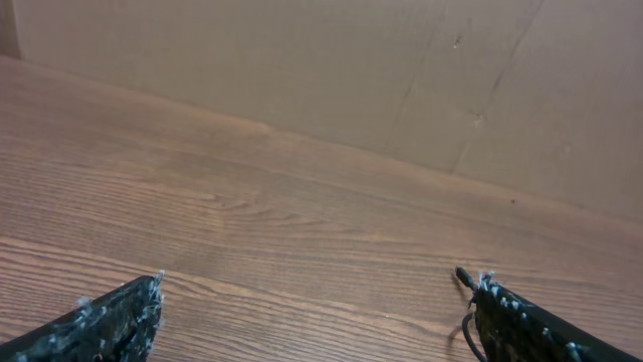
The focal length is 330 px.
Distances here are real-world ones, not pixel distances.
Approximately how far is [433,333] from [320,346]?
112 millimetres

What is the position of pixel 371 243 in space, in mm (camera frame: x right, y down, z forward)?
(58, 74, 389)

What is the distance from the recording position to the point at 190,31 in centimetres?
53.5

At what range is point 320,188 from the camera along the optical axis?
0.463m

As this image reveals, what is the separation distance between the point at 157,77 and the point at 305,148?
0.292 meters

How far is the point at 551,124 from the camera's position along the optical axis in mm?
604

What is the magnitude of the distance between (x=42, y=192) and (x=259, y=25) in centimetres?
38.0

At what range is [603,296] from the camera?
42.2 cm

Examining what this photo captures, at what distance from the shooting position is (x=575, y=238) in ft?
1.777

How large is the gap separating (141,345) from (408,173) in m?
0.540

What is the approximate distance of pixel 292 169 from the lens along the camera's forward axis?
0.490 metres

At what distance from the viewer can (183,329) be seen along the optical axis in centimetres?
24.4

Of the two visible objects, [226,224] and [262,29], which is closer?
[226,224]

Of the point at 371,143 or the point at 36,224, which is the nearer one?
the point at 36,224

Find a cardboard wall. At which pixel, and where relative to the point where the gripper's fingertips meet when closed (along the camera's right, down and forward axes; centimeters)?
(402, 70), offset (13.9, -22.4, 46.6)

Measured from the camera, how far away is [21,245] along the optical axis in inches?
10.53

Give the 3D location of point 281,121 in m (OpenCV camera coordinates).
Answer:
(-0.076, -0.112, 0.608)

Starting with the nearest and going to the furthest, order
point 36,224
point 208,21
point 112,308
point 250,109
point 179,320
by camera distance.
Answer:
1. point 112,308
2. point 179,320
3. point 36,224
4. point 208,21
5. point 250,109
